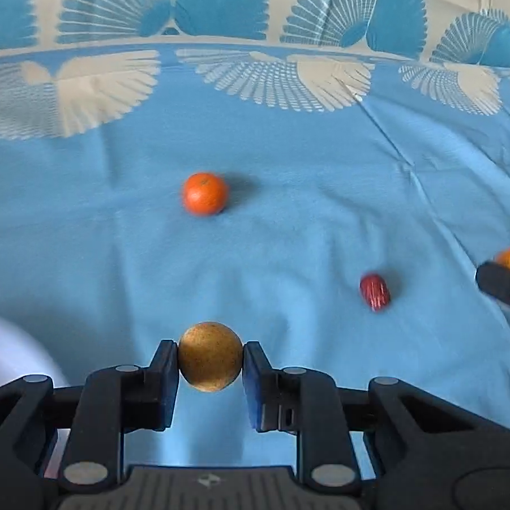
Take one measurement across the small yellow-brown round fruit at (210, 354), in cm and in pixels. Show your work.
Actual size ≈ 2.4 cm
Opposite edges: (210, 322), (210, 391)
Size in pixels = 391 - 322 = 69 px
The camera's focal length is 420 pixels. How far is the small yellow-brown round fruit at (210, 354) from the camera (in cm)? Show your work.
Distance from the camera = focal length * actual size / size in pixels = 420 * 2.4 / 69 = 14.6 cm
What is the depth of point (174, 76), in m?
0.475
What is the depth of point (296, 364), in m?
0.286
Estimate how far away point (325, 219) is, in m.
0.370
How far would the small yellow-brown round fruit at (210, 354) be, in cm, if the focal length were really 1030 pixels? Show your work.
Distance from the camera = focal length * actual size / size in pixels = 1030 * 2.4 / 69 = 35.8 cm
